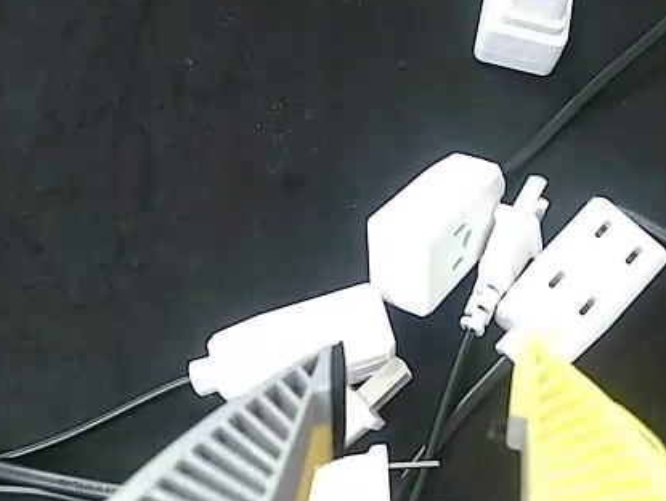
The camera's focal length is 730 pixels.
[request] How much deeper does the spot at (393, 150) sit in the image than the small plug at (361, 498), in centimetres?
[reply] About 5.7 centimetres
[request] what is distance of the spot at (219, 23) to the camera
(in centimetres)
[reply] About 26.6 centimetres
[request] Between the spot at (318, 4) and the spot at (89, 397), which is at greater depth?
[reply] The spot at (318, 4)
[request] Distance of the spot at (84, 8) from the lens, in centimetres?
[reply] About 26.6 centimetres
